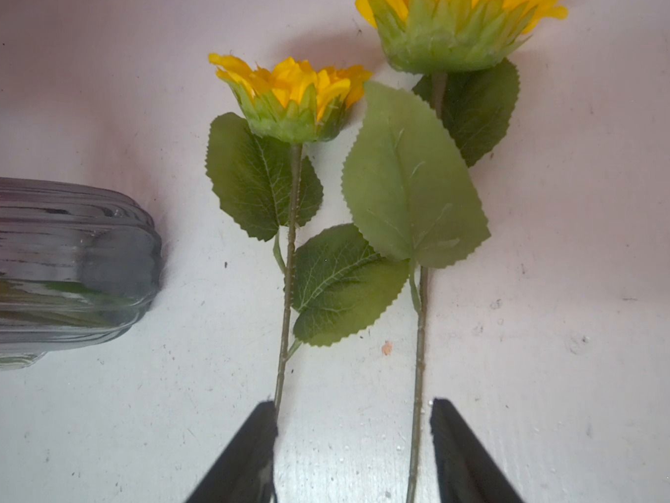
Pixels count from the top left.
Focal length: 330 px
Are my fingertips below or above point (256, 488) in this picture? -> above
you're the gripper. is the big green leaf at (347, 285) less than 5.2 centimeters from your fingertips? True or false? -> false
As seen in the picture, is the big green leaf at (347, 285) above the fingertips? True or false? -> true
